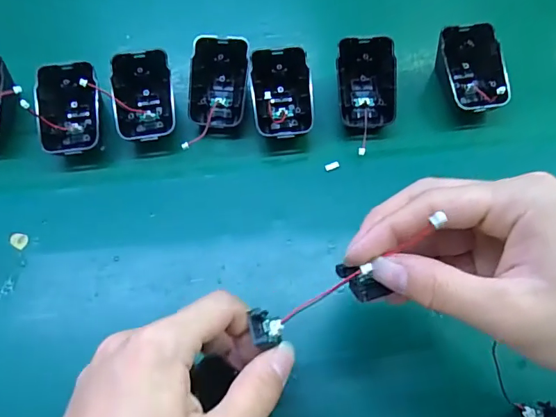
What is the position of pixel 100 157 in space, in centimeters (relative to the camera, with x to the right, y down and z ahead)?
(-13.9, -4.0, 36.1)

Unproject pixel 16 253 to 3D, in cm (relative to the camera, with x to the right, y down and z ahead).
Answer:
(-17.9, 3.1, 31.4)

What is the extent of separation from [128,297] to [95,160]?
12.1cm

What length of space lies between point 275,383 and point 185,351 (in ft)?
0.147

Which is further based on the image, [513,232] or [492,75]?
[492,75]

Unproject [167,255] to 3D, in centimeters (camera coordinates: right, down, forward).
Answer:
(-7.6, 3.2, 31.4)

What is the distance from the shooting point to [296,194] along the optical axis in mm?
333

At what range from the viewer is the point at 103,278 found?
1.008ft

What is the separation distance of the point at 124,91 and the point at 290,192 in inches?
6.08

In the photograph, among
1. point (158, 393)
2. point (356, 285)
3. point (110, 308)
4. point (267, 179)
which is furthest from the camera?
point (267, 179)

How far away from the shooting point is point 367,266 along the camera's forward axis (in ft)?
0.711

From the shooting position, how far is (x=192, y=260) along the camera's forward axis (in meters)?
0.311

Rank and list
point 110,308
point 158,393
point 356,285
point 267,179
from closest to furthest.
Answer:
point 158,393 → point 356,285 → point 110,308 → point 267,179

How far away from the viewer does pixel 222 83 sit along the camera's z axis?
374 millimetres

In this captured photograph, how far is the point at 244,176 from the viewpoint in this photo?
343 millimetres

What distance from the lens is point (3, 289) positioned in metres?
0.301

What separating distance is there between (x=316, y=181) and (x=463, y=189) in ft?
0.477

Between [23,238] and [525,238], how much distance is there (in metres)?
0.307

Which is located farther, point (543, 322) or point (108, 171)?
point (108, 171)

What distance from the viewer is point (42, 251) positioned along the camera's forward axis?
12.42 inches

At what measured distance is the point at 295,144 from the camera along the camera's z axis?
0.351m

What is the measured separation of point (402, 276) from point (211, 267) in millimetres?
142

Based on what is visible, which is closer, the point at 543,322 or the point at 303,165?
the point at 543,322
